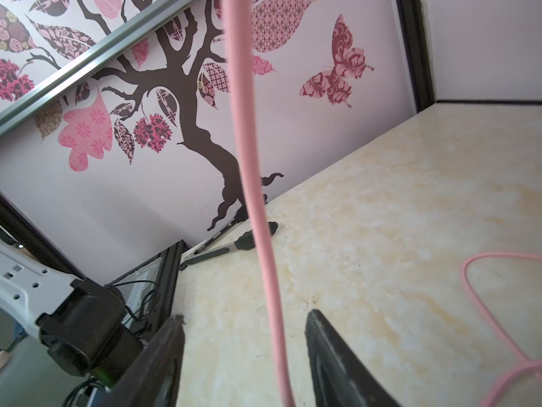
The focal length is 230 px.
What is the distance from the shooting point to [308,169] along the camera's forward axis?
0.64m

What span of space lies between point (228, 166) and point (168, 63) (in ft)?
0.83

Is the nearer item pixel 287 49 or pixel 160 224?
pixel 287 49

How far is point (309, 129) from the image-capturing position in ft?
1.96

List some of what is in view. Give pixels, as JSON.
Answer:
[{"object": "pink cable", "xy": [256, 197]}]

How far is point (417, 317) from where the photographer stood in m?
0.25

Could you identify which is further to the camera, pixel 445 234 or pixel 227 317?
pixel 227 317

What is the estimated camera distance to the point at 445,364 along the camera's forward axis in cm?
21.8

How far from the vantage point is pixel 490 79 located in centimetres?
49.5

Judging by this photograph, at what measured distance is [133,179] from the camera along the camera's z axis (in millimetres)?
533

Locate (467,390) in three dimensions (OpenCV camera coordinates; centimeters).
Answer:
(14.8, 13.3, 20.2)

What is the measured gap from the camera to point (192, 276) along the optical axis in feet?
1.53

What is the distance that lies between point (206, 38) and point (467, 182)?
0.53m

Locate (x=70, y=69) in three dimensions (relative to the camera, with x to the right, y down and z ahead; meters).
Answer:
(-0.398, -0.250, 0.397)

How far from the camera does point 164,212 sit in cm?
58.4

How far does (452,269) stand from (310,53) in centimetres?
48.0

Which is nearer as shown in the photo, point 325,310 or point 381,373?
point 381,373

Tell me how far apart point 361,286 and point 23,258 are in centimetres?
42.0
